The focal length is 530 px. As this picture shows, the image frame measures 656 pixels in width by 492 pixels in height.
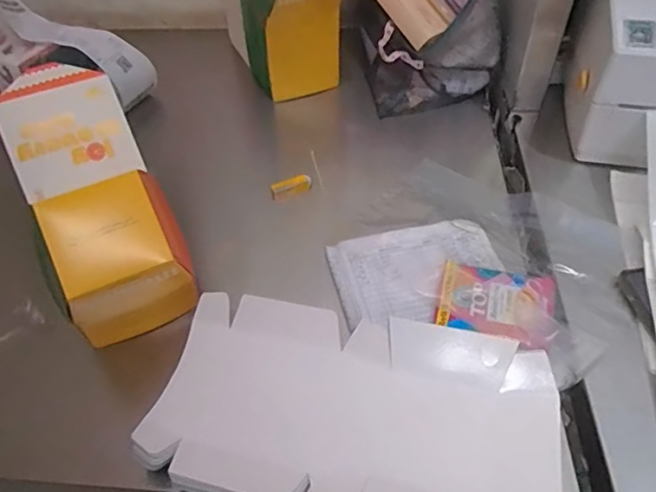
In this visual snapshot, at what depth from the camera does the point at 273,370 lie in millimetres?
469

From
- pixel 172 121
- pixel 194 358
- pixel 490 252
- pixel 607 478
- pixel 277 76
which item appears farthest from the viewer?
pixel 172 121

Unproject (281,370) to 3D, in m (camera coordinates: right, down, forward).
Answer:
(-0.042, 0.111, 0.470)

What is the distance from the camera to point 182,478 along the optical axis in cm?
39.6

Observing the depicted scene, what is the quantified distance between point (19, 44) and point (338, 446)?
0.681m

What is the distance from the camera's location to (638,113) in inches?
22.03

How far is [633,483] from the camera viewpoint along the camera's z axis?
1.268 feet

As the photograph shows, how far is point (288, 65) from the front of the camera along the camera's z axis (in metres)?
0.733

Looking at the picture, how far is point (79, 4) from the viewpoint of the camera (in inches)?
38.61

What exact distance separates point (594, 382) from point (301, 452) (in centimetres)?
24.7

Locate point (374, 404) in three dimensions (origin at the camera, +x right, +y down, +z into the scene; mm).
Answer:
(39, 134, 447)

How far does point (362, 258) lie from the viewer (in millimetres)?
555

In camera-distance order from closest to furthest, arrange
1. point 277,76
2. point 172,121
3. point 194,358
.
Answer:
point 194,358 < point 277,76 < point 172,121

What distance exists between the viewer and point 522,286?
0.511 meters

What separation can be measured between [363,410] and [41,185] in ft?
1.155

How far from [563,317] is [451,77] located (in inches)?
15.73

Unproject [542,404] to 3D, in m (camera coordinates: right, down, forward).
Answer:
(0.172, 0.127, 0.427)

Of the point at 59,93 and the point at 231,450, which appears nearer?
the point at 231,450

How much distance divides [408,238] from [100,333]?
323 millimetres

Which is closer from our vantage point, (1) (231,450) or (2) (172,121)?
(1) (231,450)

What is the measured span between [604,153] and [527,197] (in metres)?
0.095

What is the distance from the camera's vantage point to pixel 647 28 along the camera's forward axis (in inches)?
20.71

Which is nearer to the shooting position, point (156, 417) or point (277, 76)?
point (156, 417)
